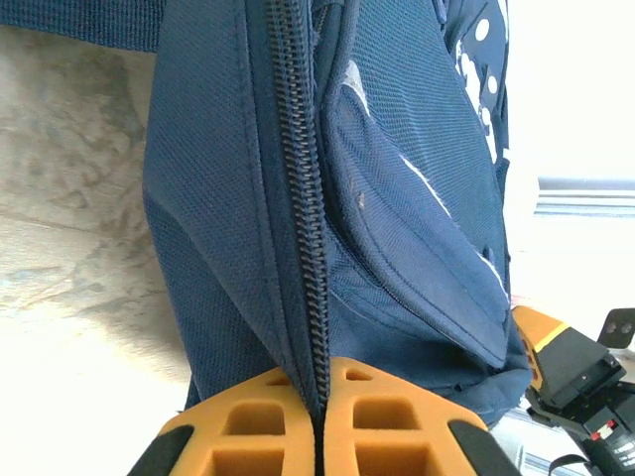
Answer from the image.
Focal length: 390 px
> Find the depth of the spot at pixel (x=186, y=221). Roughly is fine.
Depth: 9 cm.
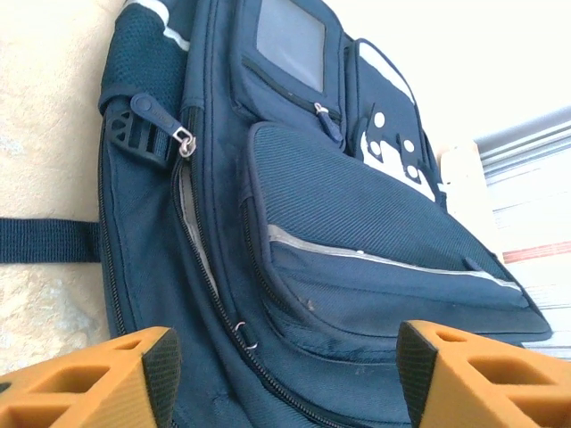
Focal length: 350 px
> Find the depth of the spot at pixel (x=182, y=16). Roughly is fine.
Depth: 23 cm.
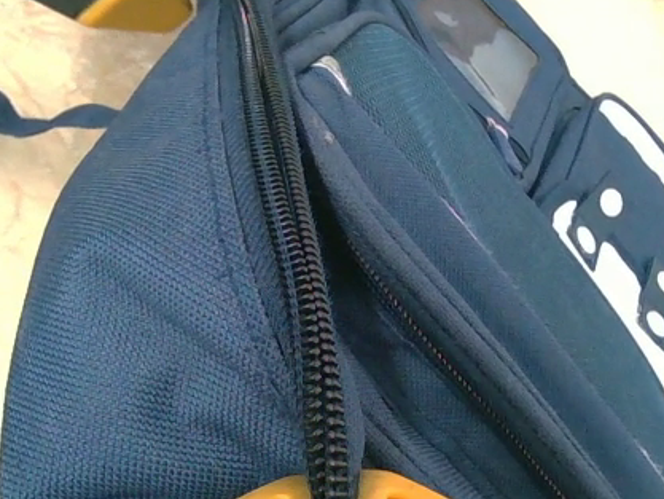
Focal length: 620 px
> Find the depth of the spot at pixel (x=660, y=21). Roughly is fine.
Depth: 55 cm.
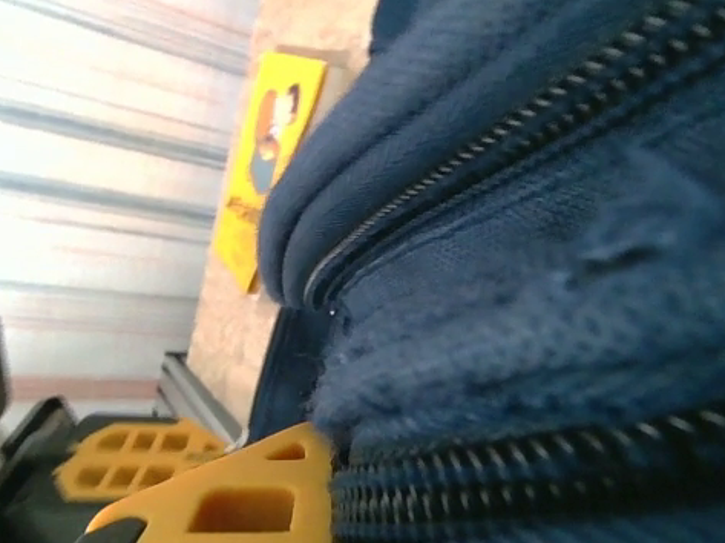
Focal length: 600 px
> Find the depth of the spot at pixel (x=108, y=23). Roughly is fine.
Depth: 62 cm.
